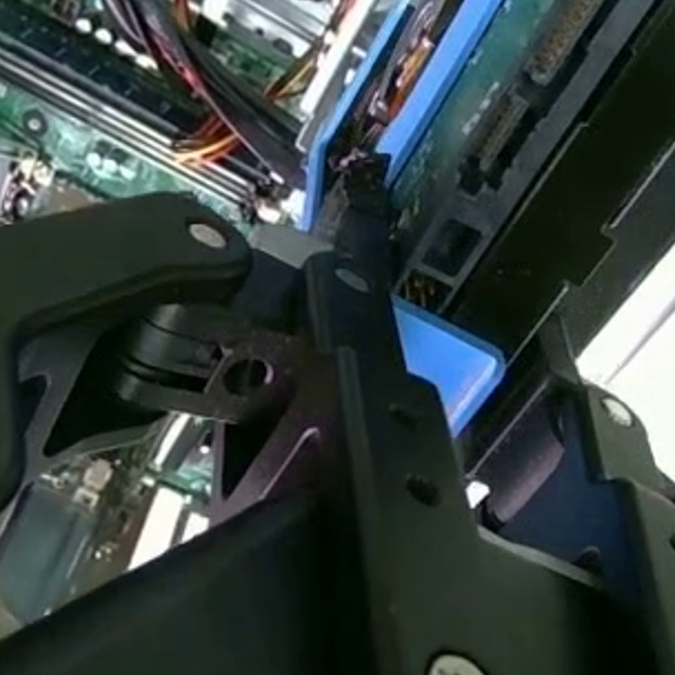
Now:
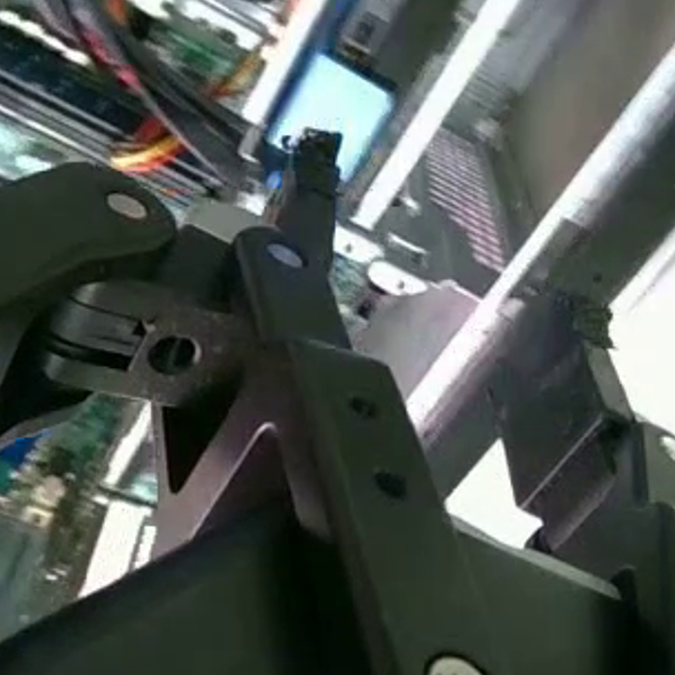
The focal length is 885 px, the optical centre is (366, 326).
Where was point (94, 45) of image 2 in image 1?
[161, 49]
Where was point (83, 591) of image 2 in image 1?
[127, 569]
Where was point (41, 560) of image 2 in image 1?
[88, 539]
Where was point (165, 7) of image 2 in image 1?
[226, 18]
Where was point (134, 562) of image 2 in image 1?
[176, 546]
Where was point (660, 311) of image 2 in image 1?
out of view
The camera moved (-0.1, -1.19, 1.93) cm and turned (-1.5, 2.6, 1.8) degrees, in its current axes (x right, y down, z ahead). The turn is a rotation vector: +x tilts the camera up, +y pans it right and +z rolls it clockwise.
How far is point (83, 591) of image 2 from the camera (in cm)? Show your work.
In image 1: (127, 569)
Lens distortion: small
Without the rotation = (127, 569) rotated by (1.5, -2.6, -1.8) degrees = (93, 555)
Shift in y = 555 - 591 = -36 px
Pixels from centre = 555 - 326 = 229 px
Depth = (focal length * move down - pixels from centre * move ahead) / shift = (885 * (-1.19) - 229 * 1.93) / (-36) = (-1053.15 - 441.97) / (-36) = -1495.12 / (-36) = 41.5 cm
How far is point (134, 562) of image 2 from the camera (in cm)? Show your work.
In image 1: (176, 546)
Lens distortion: small
Without the rotation = (176, 546) rotated by (1.5, -2.6, -1.8) degrees = (142, 530)
Shift in y = 530 - 562 = -32 px
Pixels from centre = 530 - 326 = 204 px
Depth = (focal length * move down - pixels from centre * move ahead) / shift = (885 * (-1.19) - 204 * 1.93) / (-32) = (-1053.15 - 393.72) / (-32) = -1446.87 / (-32) = 45.2 cm
